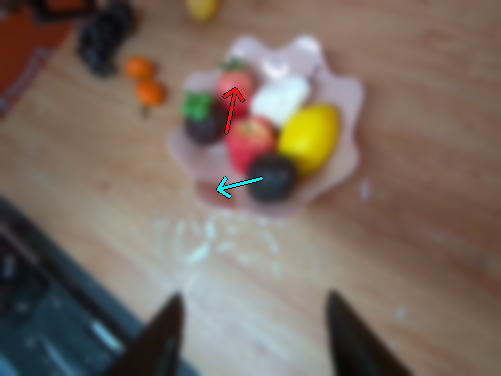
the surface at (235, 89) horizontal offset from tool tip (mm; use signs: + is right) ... -23
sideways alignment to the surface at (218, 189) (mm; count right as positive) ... -46
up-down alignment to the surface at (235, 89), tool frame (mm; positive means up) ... +64
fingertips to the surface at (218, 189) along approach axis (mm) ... 186
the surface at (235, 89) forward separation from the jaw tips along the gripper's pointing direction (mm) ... 239
